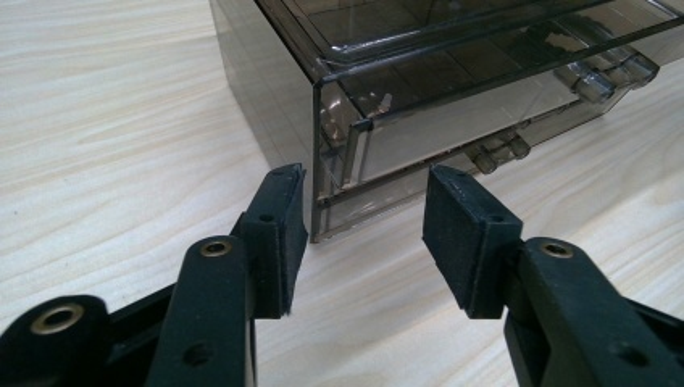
camera to pixel (363, 200) distance pls
Use mm. A rough figure will do.
170
I'd like to know how much farther pixel (399, 294) is than pixel (152, 310) from where the camera is. Use mm. A rough figure will do.
104
Measure how far pixel (399, 294) and pixel (363, 200) are from each other. Use mm. A rough figure will do.
49
Can you tell me whether pixel (266, 36) or pixel (667, 107) is closer to the camera?
pixel (266, 36)
How much distance separates the camera from pixel (268, 86) (mm)? A rough figure will do.
138
